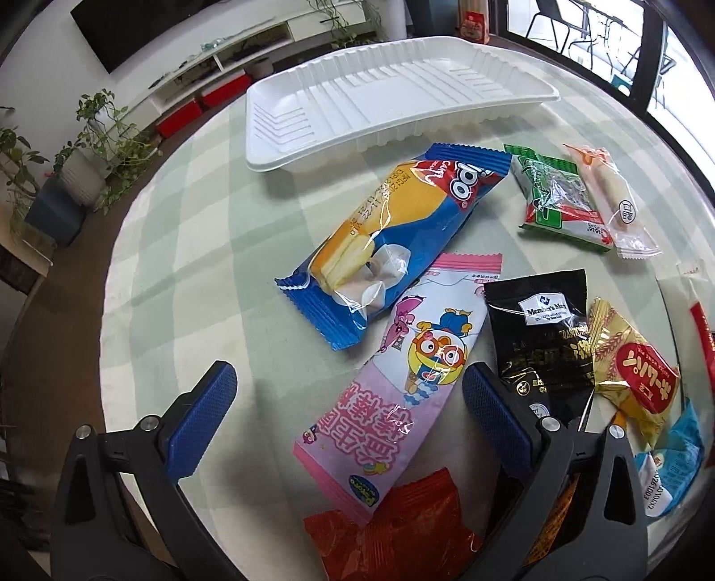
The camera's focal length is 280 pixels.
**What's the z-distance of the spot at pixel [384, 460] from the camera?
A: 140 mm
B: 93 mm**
B

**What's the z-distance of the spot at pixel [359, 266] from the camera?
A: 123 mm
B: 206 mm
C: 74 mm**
A

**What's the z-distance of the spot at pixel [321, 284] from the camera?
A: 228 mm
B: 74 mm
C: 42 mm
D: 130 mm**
D

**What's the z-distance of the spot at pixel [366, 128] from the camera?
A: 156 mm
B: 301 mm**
A

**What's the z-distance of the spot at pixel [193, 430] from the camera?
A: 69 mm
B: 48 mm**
A

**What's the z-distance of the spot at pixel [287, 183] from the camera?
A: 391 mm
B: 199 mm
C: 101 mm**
B

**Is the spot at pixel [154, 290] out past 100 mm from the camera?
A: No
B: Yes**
B

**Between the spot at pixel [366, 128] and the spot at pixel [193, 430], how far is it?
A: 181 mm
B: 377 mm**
A

